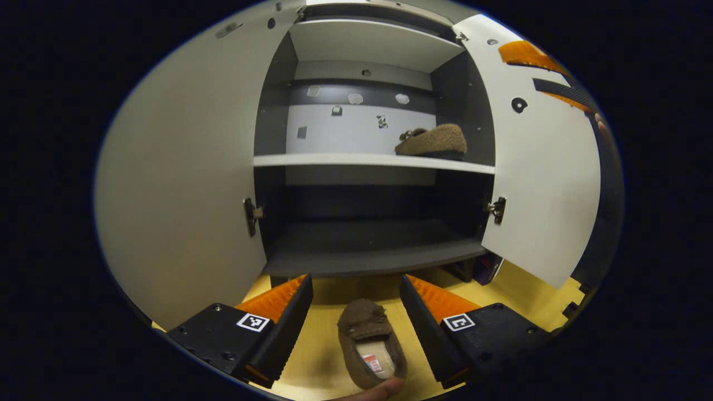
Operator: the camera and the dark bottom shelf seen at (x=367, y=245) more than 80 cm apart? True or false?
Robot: False
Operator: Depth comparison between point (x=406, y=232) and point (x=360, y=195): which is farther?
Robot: point (x=360, y=195)
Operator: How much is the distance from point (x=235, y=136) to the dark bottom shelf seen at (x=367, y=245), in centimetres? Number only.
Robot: 31.3
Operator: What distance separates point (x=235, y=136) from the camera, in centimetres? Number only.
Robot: 16.2
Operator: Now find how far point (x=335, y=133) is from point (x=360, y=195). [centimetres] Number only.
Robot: 22.2
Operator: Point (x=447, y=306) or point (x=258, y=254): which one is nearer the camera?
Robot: point (x=447, y=306)
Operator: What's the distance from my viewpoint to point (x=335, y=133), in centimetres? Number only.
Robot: 48.2
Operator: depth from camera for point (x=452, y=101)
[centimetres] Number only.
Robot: 38.1
